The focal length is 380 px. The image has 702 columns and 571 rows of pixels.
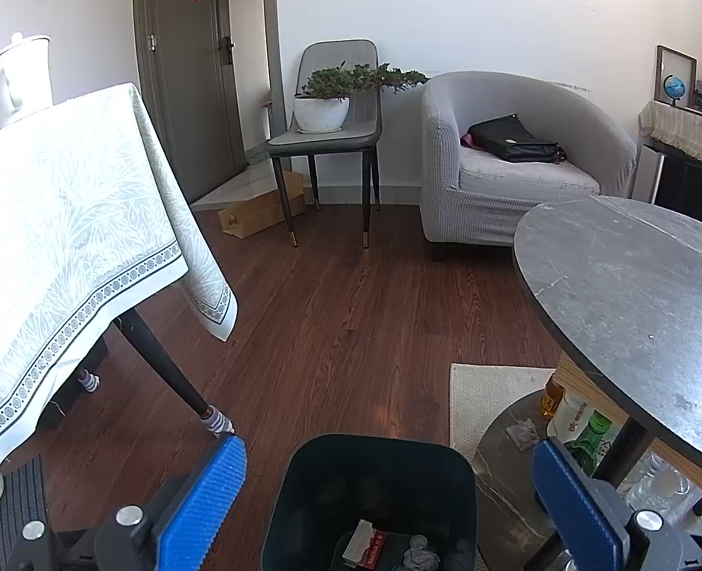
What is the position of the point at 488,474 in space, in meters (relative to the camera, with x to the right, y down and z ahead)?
(0.213, 0.292, 0.514)

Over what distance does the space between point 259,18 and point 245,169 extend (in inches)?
47.46

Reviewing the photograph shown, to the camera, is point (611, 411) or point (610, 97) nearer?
point (611, 411)

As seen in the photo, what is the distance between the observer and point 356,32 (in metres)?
1.44

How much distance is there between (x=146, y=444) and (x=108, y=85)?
1.81 metres

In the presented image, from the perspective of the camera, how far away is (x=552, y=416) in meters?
0.55

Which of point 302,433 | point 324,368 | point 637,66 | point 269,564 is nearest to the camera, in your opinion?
point 269,564

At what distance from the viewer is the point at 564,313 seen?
23.7cm

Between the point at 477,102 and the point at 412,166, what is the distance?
0.45 m

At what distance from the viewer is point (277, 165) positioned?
1.42m

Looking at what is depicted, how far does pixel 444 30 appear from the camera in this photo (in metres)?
1.35

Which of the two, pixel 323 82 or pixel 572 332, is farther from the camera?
pixel 323 82

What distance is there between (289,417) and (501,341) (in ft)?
1.92

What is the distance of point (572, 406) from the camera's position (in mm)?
483

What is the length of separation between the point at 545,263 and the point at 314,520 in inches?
17.76

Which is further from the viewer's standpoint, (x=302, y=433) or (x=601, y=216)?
(x=302, y=433)

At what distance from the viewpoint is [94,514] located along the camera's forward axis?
1.960 feet

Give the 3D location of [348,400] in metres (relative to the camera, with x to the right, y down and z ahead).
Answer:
(-0.009, 0.262, 0.851)

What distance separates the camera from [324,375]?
3.030 feet

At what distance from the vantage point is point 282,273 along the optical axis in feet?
4.49

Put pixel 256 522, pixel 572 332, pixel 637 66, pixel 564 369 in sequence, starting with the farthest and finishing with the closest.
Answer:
pixel 637 66, pixel 256 522, pixel 564 369, pixel 572 332

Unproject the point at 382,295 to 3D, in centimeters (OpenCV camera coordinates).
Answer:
(9.8, 3.2, 119.0)

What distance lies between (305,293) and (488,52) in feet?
4.22
